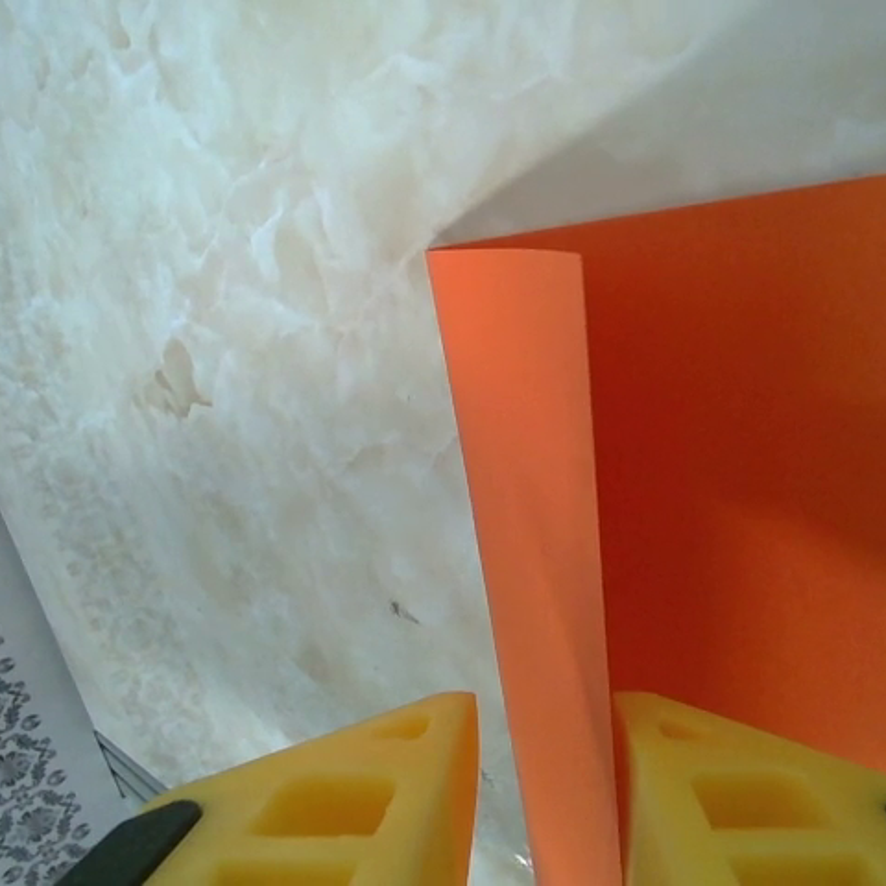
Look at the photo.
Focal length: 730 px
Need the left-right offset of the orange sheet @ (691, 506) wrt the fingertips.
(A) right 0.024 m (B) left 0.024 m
A

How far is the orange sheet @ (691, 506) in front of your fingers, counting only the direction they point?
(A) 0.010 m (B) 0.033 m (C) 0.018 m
B

